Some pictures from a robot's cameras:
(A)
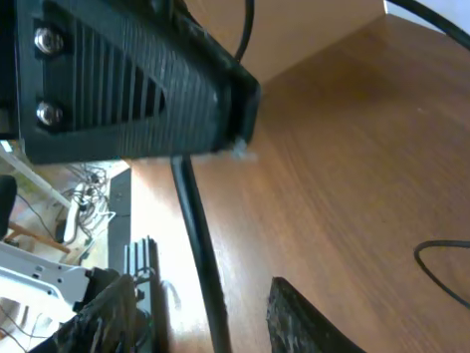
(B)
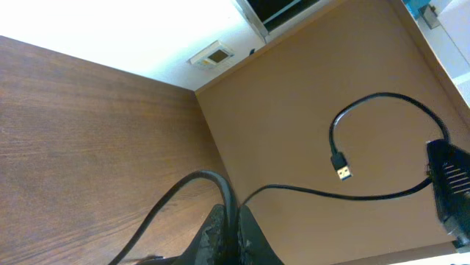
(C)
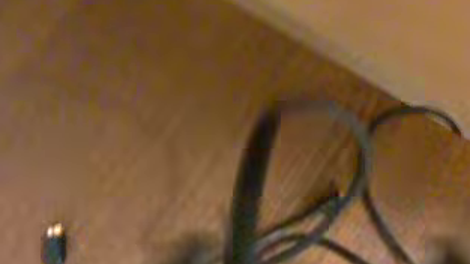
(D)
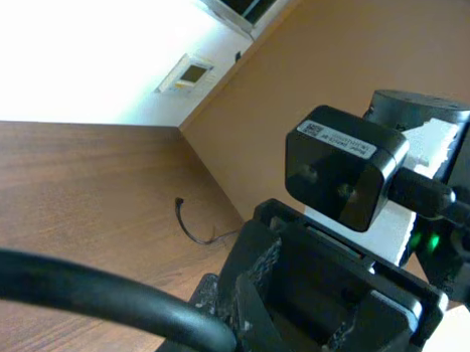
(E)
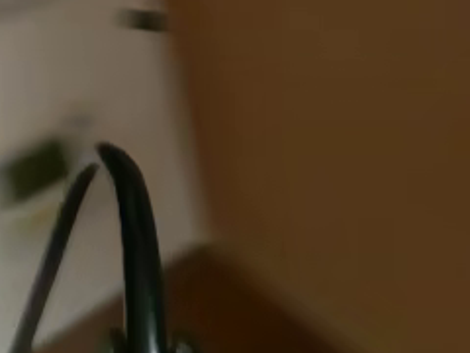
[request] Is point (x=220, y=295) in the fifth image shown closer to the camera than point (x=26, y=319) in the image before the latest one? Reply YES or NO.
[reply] NO
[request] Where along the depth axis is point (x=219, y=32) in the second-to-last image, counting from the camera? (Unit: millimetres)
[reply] 812
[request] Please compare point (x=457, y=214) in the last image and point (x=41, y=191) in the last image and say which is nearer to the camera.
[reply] point (x=457, y=214) in the last image
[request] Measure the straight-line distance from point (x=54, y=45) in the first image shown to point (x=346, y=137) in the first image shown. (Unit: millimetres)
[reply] 623
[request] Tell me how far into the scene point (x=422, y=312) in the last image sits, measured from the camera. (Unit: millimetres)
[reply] 549
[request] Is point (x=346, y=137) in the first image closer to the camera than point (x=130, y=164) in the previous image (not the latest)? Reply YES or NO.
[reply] YES
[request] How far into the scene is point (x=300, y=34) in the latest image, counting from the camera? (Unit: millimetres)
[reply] 490
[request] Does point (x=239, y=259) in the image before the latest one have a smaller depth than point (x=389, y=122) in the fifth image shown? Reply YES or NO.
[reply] YES
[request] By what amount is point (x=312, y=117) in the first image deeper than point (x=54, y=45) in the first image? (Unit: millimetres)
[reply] 642
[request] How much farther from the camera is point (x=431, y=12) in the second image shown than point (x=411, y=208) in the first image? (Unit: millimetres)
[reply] 1011
